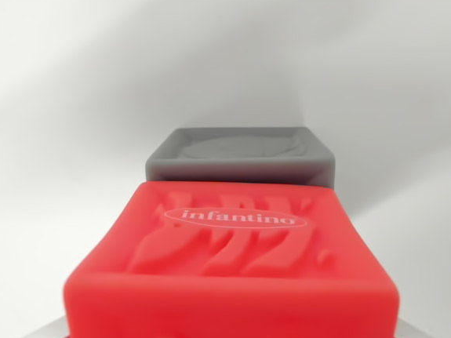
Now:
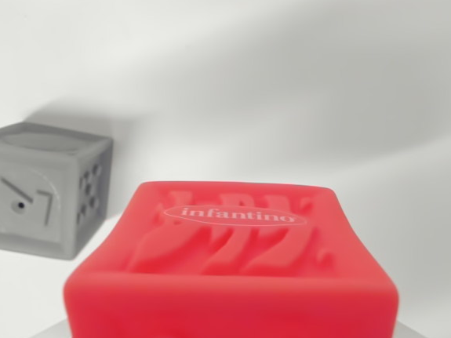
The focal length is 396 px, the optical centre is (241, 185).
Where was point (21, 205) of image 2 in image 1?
hidden
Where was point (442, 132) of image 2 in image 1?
out of view
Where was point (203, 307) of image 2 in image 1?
moved
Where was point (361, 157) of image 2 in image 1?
out of view
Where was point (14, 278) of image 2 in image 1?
out of view
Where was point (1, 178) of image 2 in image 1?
hidden
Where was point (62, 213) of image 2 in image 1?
hidden
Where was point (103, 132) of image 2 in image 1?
[292, 122]
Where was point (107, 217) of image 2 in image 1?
hidden
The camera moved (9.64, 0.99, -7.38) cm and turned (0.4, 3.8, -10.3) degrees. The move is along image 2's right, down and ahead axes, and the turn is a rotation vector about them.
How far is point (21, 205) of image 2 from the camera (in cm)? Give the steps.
Same point in image 1: hidden, so can't triangulate
Estimated depth ≈ 19.9 cm
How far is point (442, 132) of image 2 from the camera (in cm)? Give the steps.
Same point in image 1: out of view, so can't triangulate
Estimated depth ≈ 23.4 cm
